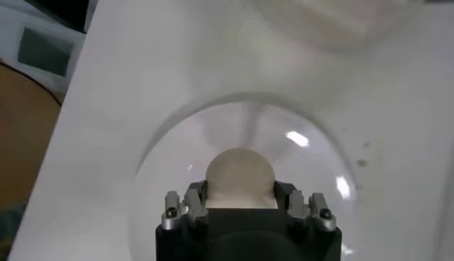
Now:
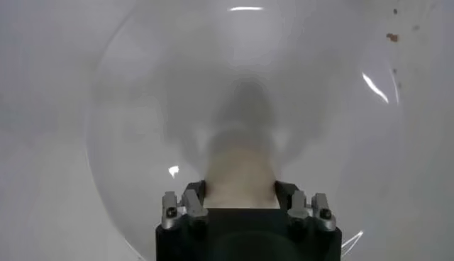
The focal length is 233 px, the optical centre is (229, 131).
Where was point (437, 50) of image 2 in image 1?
[393, 178]
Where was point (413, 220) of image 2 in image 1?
out of view
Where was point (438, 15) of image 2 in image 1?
[396, 153]
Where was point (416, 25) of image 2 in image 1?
[380, 157]
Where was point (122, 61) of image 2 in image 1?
[166, 149]
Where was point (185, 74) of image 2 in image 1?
[207, 163]
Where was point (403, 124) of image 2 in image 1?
[361, 228]
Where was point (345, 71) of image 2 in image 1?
[322, 183]
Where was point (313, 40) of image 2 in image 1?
[303, 157]
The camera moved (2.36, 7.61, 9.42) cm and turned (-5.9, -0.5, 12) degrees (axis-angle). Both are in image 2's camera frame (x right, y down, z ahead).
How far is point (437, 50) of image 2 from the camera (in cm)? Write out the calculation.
Match in image 1: (393, 178)
Lens distortion: small
Without the rotation = (393, 178) rotated by (5.9, 0.5, -12) degrees = (398, 119)
Disparity in y = 119 - 50 = 69 px
Pixels from centre = 119 - 131 = -12 px
Depth = (focal length * move down - pixels from centre * move ahead) / disparity = (233 * 7.61 - (-12) * 9.42) / 69 = (1773.13 - (-113.04)) / 69 = 1886.17 / 69 = 27.3 cm
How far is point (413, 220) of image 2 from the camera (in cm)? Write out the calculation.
Match in image 1: out of view, so can't triangulate
Depth by eye: about 27.9 cm
